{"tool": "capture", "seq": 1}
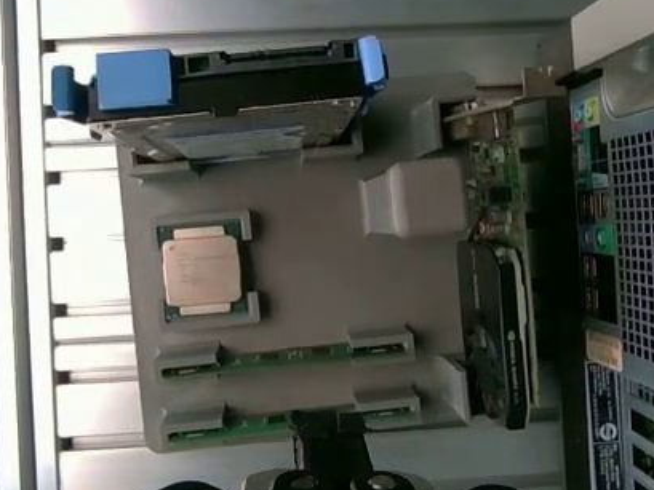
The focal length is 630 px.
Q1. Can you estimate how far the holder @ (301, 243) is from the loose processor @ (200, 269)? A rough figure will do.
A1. 6 centimeters.

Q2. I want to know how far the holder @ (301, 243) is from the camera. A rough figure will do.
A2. 37 centimeters.

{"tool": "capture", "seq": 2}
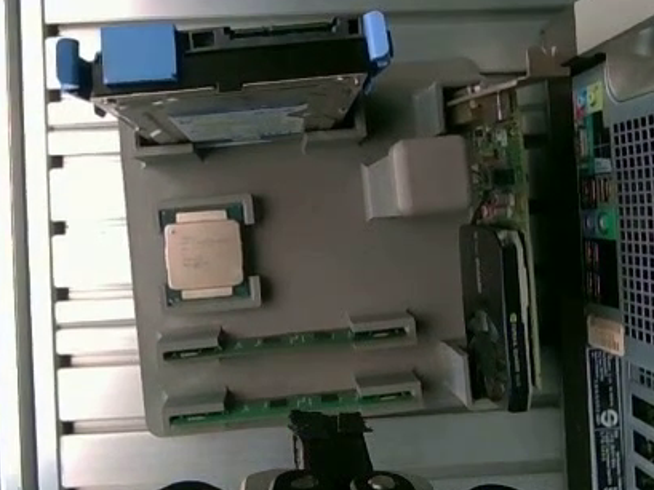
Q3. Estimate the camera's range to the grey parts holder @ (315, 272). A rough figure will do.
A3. 37 centimeters.

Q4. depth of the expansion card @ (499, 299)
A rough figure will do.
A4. 31 centimeters.

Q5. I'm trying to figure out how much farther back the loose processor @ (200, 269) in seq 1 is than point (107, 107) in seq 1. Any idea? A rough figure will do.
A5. 14 centimeters.

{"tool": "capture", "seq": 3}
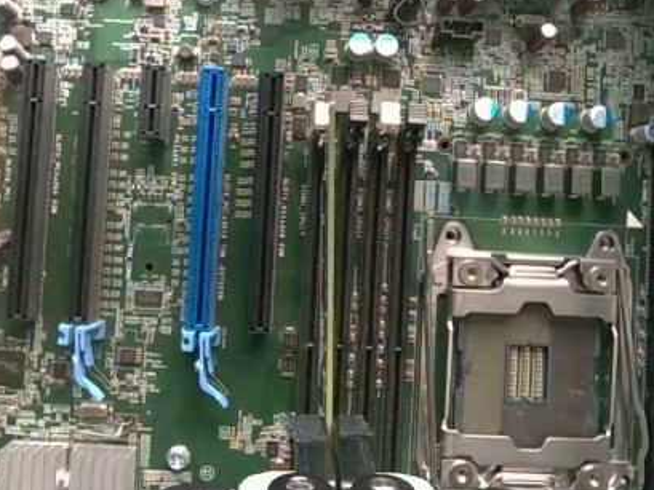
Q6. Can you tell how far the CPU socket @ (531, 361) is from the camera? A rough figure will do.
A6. 23 centimeters.

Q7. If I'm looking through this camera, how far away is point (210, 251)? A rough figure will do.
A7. 22 centimeters.

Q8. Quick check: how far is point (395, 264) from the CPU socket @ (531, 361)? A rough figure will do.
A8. 6 centimeters.

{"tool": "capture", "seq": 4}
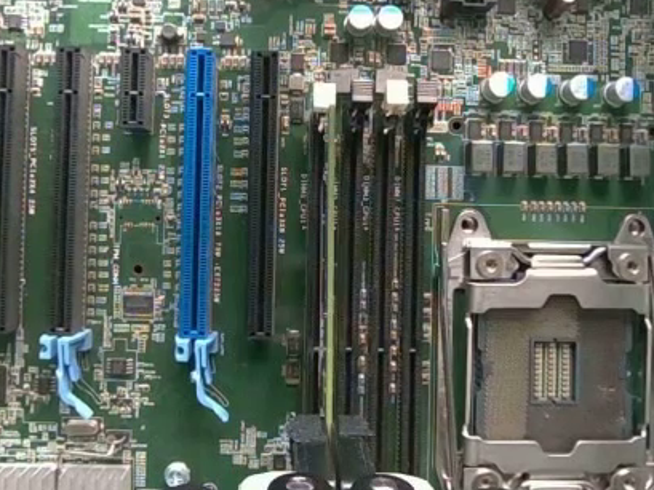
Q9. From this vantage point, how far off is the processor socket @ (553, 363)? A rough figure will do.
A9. 21 centimeters.

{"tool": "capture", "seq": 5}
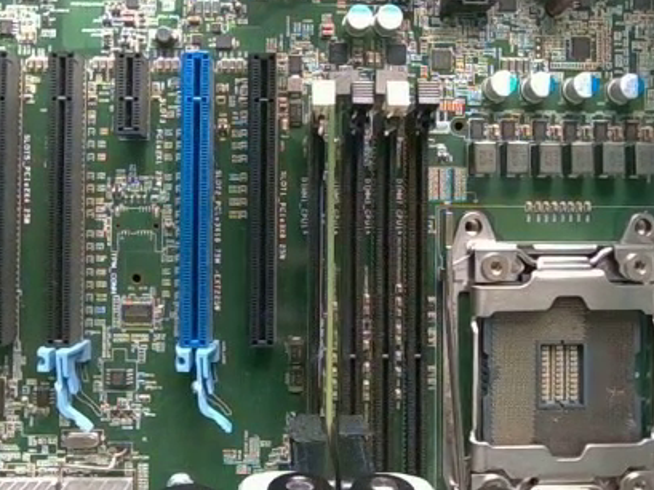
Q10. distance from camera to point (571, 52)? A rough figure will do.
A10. 21 centimeters.

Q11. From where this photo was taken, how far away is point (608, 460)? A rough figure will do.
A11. 21 centimeters.

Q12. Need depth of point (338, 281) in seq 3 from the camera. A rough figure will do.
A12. 23 centimeters.

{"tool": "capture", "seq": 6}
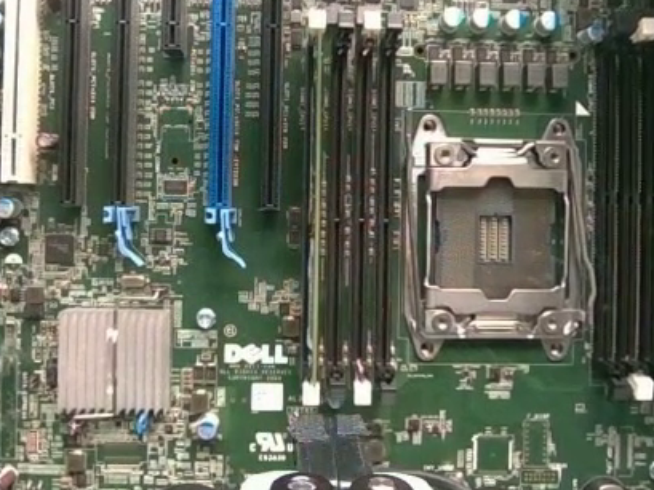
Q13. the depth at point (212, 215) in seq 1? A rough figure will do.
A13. 36 centimeters.

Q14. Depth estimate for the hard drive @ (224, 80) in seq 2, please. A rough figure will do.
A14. 22 centimeters.

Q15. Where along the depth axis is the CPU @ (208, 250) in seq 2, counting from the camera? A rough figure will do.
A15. 36 centimeters.

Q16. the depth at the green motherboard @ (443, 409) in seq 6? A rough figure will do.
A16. 28 centimeters.

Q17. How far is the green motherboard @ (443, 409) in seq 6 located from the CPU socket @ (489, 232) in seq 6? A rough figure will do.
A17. 8 centimeters.

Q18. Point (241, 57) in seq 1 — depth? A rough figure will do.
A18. 22 centimeters.

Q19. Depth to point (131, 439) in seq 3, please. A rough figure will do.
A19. 22 centimeters.

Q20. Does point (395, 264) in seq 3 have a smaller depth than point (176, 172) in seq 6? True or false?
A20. True.

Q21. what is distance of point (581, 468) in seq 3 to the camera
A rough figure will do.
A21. 23 centimeters.

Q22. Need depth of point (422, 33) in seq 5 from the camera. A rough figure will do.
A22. 20 centimeters.

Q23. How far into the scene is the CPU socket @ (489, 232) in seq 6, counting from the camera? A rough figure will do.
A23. 27 centimeters.

